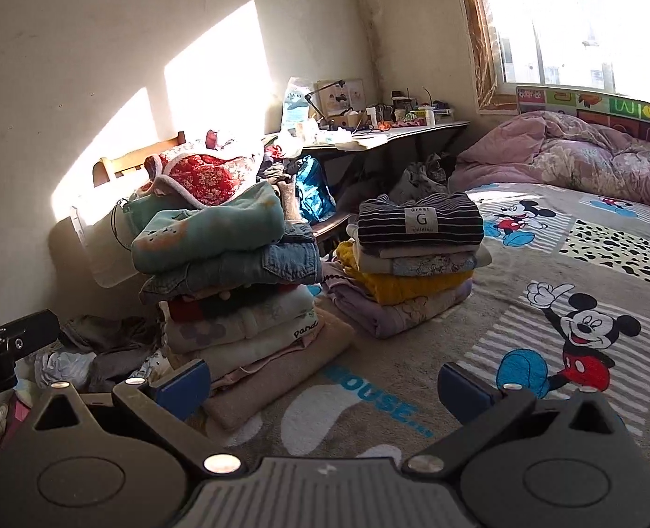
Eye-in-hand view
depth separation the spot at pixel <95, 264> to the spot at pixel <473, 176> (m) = 0.37
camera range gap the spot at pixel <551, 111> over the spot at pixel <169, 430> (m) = 1.25
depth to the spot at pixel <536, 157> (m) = 1.27
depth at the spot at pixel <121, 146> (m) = 1.24
